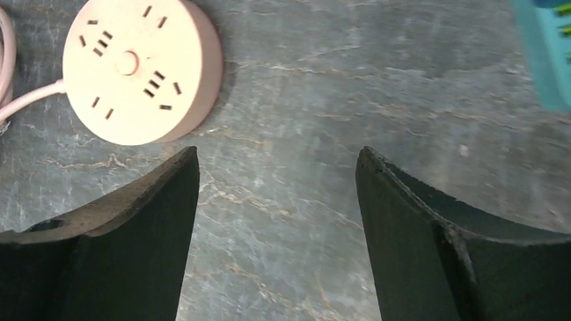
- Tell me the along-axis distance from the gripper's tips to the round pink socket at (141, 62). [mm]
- Approx. 85 mm
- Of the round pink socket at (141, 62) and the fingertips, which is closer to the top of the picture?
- The round pink socket at (141, 62)
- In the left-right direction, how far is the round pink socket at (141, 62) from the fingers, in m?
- 0.083 m to the left
